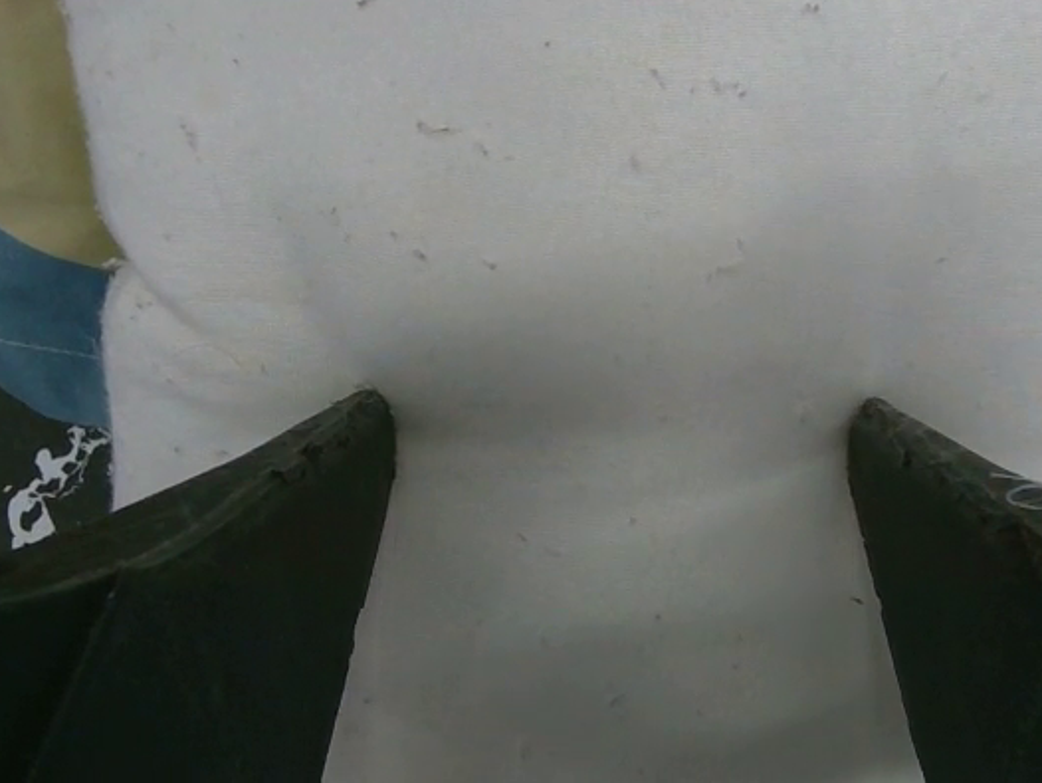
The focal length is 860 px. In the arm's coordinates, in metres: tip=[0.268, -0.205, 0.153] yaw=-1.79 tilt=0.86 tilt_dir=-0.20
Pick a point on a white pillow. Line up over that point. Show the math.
White pillow: at (644, 139)
Going straight down, the gripper lands at: (618, 417)
Error right in the image: about 0.005 m
Error up in the image: about 0.044 m
Image right, in the arm's axes = (cos(yaw), sin(yaw)) = (cos(-1.79), sin(-1.79)) = (-0.217, -0.976)
Image up, in the arm's axes = (-sin(yaw), cos(yaw)) = (0.976, -0.217)
Move = error right * image right + error up * image up = 0.005 * (-0.217, -0.976) + 0.044 * (0.976, -0.217) = (0.042, -0.014) m
Target = tip + move = (0.268, -0.205) + (0.042, -0.014) = (0.310, -0.219) m
Length of the move = sqrt(0.042^2 + (-0.014)^2) = 0.044 m
Already lined up (within 0.02 m)? 0.044 >= 0.02, so no
